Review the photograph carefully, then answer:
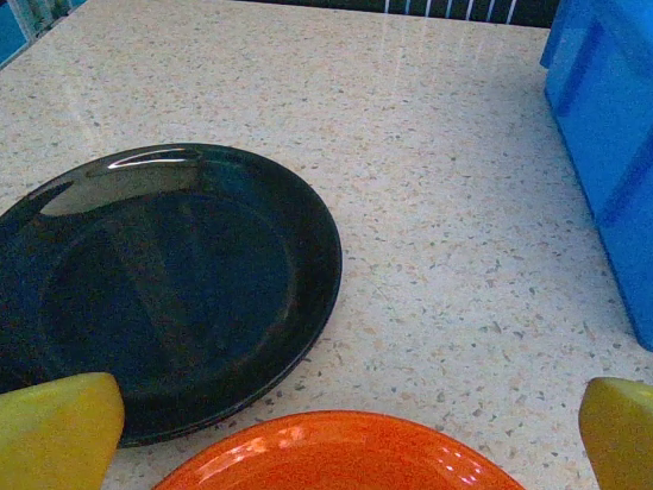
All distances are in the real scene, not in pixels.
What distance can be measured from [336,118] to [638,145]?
16.9cm

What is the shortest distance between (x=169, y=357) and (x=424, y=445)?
0.100 metres

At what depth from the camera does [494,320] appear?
197 millimetres

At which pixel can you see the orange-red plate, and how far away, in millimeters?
[343, 470], 144 millimeters

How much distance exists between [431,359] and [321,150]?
0.141m

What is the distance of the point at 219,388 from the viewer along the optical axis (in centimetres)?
16.9

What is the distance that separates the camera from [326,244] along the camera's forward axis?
20.4cm

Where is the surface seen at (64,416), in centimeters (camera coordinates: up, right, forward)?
(-2.9, -4.4, 7.9)

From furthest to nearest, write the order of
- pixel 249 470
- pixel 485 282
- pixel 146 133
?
pixel 146 133 → pixel 485 282 → pixel 249 470

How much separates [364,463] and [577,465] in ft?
0.254

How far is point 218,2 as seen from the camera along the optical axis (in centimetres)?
40.9

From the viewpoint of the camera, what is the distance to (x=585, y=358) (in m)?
0.186

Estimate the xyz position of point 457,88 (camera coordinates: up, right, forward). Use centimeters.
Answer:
(11.2, 9.4, 32.4)

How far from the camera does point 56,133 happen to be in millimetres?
276

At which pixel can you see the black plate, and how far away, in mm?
(140, 281), 203 mm

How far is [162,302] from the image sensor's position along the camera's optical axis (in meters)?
0.197

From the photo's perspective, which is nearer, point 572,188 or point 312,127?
point 572,188

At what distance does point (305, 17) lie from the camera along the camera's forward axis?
0.395 meters
